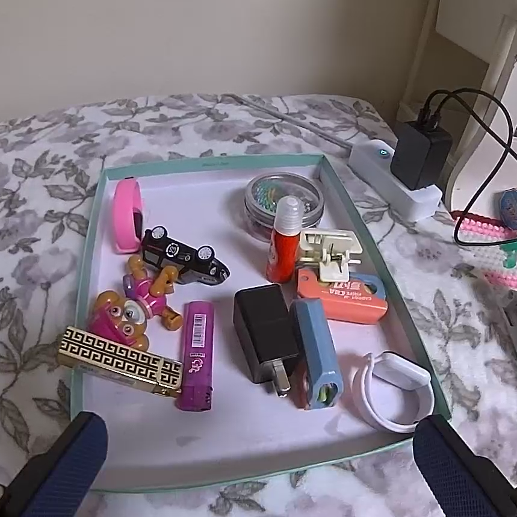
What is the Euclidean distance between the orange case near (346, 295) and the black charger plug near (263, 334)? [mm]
80 mm
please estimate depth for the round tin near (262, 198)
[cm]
31.1 cm
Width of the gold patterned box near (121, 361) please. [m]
0.022 m
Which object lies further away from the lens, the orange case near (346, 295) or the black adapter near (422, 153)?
The black adapter
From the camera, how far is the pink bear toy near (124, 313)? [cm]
23.0 cm
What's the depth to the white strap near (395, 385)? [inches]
9.8 in
